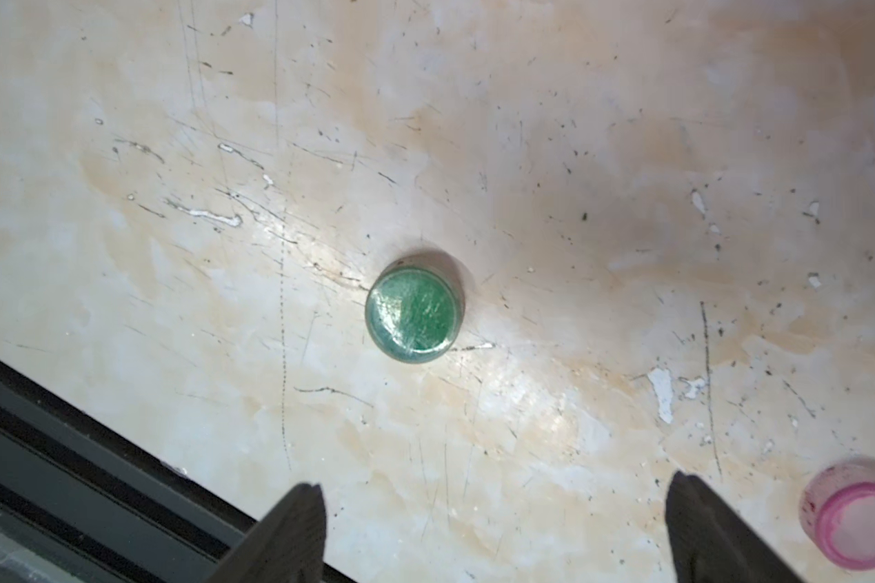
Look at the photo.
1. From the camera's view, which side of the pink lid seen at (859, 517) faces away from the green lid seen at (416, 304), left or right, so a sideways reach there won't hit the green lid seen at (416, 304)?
right
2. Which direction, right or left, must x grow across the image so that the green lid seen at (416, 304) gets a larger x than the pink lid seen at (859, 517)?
left
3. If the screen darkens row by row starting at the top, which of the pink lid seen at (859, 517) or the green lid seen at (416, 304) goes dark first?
the green lid
